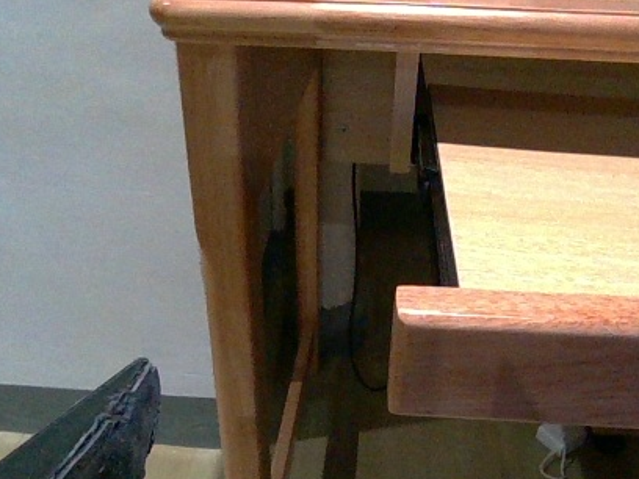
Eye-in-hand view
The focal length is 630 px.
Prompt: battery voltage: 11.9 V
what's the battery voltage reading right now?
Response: The battery is reading 11.9 V.

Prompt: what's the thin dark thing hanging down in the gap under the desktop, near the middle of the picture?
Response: a black cable

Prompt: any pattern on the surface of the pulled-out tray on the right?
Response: Yes, it has a streaky wood grain.

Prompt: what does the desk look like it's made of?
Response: wood, or a wood-look finish

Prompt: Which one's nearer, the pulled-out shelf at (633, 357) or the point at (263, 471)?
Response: pulled-out shelf at (633, 357)

